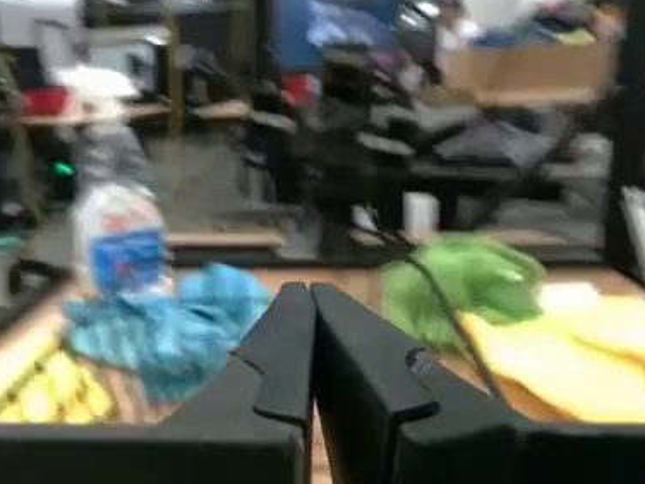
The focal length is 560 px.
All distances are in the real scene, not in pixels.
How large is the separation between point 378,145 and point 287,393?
1.887 ft

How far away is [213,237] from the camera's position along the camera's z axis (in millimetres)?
899

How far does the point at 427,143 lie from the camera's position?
1254 mm

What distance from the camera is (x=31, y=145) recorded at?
431.6 centimetres

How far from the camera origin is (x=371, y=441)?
0.071 m

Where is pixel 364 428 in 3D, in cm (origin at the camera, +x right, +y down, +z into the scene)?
(0.5, 2.4, 7.3)

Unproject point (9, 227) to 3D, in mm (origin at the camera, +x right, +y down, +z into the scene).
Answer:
(-2313, -104, 3867)

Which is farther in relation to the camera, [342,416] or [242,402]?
[342,416]

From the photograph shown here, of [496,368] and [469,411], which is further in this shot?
[496,368]

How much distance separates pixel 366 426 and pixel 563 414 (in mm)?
406

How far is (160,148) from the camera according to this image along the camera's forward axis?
18.149ft

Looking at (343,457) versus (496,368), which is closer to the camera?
(343,457)

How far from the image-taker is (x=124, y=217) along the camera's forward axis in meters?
0.632

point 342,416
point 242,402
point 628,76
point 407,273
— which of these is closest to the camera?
point 242,402

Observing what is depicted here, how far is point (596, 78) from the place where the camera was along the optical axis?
2.332 m

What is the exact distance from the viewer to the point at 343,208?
29.98 inches

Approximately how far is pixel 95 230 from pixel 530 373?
46.7cm

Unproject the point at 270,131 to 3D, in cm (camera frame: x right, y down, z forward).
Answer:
(-6.2, -12.8, 63.9)

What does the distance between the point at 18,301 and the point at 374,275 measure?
44.4cm

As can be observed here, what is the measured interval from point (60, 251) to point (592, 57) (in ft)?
10.622

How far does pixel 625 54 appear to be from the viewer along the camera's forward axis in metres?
0.696

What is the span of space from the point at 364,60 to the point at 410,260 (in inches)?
9.23

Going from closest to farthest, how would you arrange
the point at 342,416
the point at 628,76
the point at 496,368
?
the point at 342,416 → the point at 496,368 → the point at 628,76
